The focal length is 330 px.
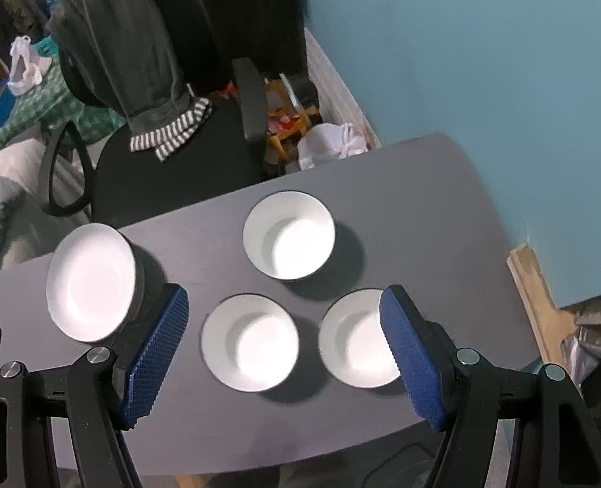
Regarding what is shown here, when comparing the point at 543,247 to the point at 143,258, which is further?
the point at 143,258

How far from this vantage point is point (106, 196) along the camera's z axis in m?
0.725

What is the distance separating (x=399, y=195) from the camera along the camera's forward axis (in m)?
0.435

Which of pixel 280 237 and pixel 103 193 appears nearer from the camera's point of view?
pixel 280 237

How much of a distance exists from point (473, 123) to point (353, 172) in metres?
0.191

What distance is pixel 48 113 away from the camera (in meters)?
1.116

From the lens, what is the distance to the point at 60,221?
3.281ft

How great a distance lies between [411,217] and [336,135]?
47.5cm

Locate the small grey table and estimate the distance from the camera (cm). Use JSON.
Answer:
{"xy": [405, 203], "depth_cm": 43.1}

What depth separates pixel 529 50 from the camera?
0.759 ft

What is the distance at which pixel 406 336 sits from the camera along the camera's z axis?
0.307 ft

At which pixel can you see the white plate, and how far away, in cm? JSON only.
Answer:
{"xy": [91, 283], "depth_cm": 41.5}

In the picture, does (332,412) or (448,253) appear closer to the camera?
(332,412)

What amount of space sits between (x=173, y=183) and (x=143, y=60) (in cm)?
32.8

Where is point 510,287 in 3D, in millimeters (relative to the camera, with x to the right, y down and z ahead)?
(283, 66, 376)

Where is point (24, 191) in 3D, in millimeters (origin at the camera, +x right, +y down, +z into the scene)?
(-925, -148, 804)

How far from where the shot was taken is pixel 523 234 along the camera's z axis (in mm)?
365

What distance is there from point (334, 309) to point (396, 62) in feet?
1.523

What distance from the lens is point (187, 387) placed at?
0.372 meters
